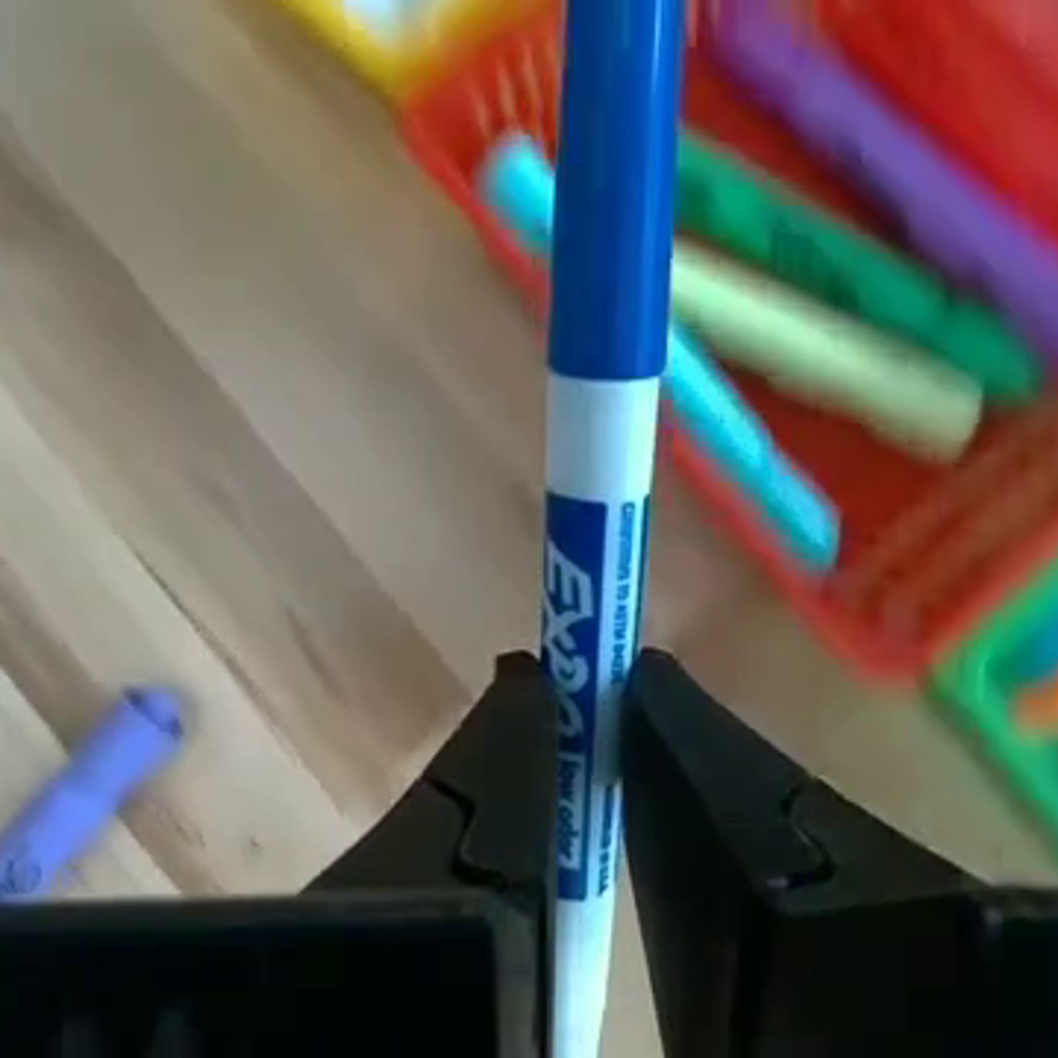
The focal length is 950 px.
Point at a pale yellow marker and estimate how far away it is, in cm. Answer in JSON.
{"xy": [833, 362], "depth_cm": 22.5}
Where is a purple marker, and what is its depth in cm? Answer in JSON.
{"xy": [136, 736], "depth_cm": 22.4}
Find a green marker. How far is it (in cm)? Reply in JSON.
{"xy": [736, 207], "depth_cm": 22.6}
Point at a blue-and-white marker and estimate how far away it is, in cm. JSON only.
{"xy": [592, 254], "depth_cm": 8.5}
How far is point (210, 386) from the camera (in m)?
0.243
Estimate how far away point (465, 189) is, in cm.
19.2
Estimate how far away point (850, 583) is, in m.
0.218
